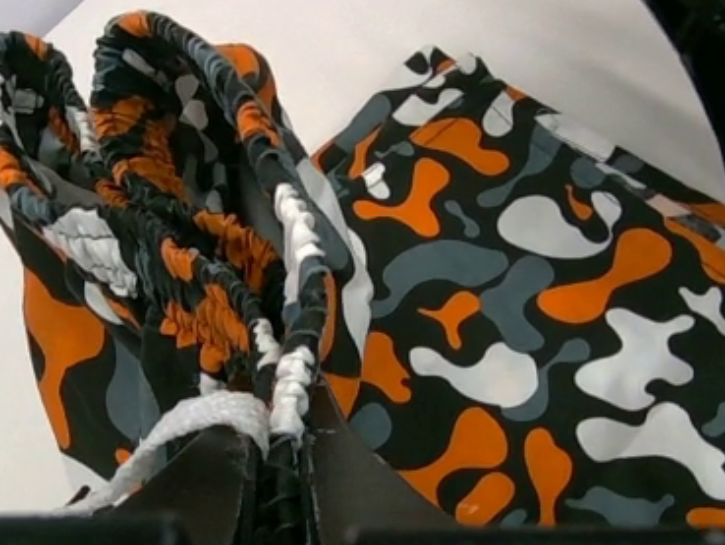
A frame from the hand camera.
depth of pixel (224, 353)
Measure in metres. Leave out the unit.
0.150

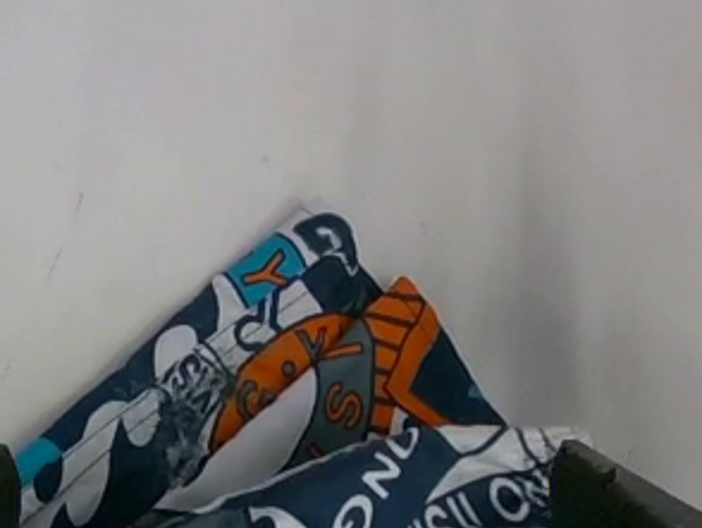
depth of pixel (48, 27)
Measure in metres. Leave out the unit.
0.361

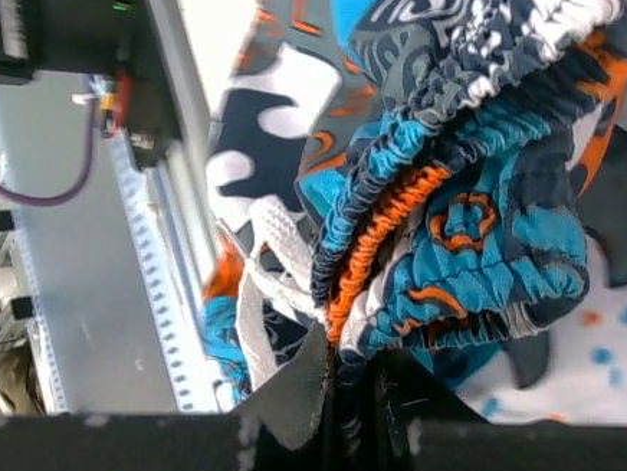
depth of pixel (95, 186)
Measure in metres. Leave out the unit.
0.555

